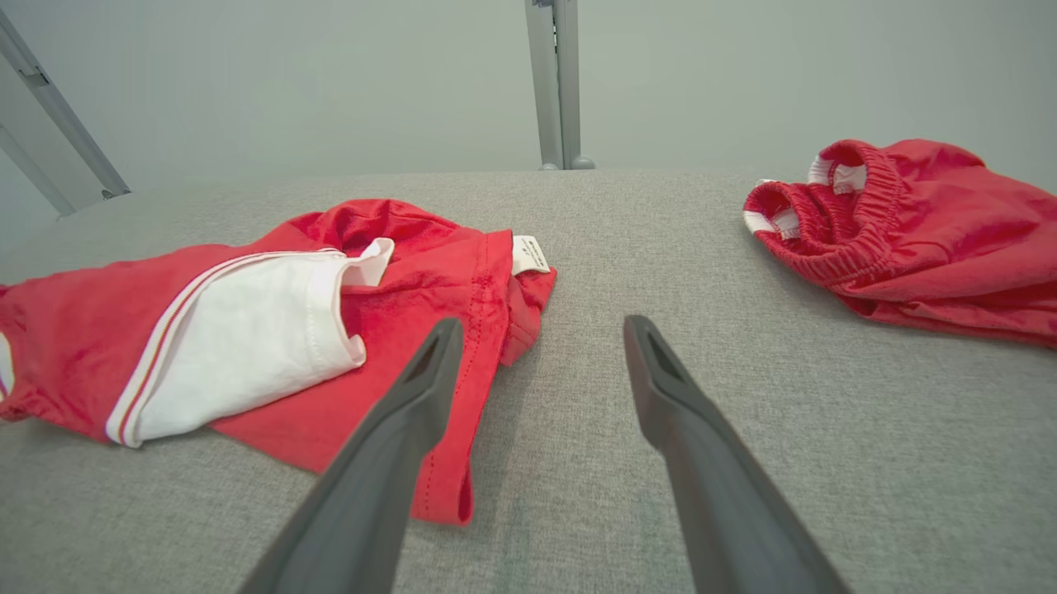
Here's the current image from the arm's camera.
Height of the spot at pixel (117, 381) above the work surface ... 21 mm.
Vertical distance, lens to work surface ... 157 mm.
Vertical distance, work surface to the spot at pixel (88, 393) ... 19 mm.
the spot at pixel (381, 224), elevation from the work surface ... 18 mm.
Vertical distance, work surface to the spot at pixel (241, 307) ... 39 mm.
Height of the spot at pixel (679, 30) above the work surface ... 24 mm.
